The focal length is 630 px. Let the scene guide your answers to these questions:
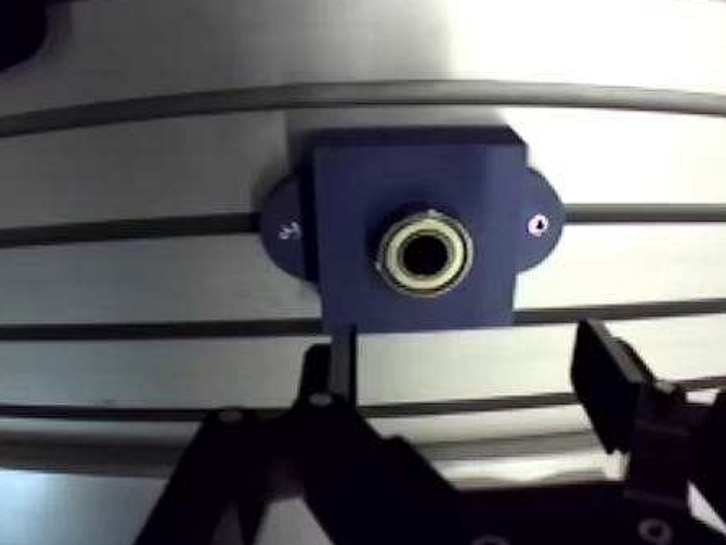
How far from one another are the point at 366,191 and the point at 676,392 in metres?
0.124

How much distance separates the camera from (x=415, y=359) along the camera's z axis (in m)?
0.281

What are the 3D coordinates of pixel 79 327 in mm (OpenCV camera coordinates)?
(-133, 25, 272)

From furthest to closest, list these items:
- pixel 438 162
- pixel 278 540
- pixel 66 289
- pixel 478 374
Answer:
pixel 278 540
pixel 478 374
pixel 66 289
pixel 438 162

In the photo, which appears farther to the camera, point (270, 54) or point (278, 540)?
point (278, 540)

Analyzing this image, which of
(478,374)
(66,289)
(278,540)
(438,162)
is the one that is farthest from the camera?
(278,540)

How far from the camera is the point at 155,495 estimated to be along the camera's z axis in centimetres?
30.4

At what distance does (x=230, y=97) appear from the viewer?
22.8 cm

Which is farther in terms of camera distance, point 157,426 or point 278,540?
point 278,540

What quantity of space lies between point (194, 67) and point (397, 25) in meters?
0.075

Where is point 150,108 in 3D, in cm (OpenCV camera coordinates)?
(-8.2, -6.4, 22.8)

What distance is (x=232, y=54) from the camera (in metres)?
0.213

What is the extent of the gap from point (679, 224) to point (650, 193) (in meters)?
0.024

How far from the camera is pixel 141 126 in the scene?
22.5 centimetres

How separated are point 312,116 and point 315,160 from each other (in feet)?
0.084

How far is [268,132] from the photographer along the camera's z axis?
22.8 centimetres

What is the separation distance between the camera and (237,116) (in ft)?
0.739

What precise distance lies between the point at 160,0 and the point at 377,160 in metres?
0.099

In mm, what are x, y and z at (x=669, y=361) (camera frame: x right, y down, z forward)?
(156, 45, 289)

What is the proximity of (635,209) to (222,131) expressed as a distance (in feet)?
0.577

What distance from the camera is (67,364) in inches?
10.89

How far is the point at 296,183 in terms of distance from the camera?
0.227 m

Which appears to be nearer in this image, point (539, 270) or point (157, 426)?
point (539, 270)
